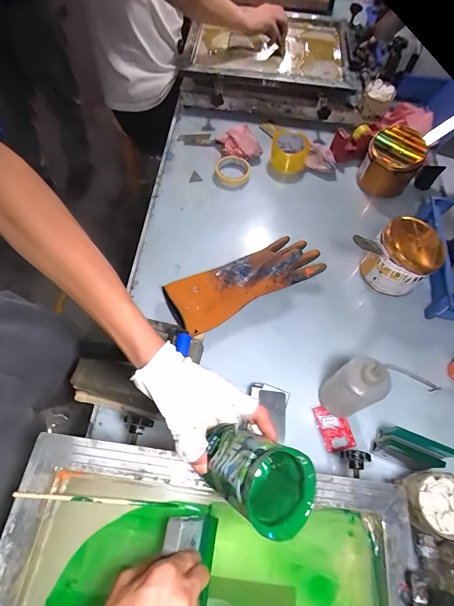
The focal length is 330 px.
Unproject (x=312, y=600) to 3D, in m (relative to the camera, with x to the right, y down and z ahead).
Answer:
(0.106, 0.367, 0.412)

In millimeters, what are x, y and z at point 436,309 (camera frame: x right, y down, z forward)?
(440, 13, 699)

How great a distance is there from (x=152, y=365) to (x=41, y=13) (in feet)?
5.32

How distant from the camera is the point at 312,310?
0.73 meters

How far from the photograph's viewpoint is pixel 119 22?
980 mm

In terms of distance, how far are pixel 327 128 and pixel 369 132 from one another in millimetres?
135

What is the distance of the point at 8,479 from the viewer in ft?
1.56

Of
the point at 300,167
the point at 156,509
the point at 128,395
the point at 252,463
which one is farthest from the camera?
the point at 300,167

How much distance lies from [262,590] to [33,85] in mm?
1849

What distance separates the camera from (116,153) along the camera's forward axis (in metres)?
1.76

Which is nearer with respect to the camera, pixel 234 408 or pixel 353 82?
pixel 234 408

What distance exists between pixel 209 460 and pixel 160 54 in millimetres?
1224

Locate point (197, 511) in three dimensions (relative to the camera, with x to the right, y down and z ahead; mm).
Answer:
(-39, 272, 435)

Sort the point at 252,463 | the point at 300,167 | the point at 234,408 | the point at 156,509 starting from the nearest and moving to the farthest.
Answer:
the point at 252,463, the point at 234,408, the point at 156,509, the point at 300,167

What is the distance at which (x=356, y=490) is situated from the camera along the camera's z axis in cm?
45.7

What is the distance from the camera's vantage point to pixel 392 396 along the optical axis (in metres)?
0.65

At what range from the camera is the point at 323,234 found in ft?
3.21

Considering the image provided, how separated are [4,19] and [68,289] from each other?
1561 millimetres

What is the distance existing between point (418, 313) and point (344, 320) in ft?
0.59

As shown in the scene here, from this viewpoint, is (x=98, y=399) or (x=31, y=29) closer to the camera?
(x=98, y=399)

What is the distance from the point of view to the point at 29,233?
13.06 inches

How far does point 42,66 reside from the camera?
1.38m
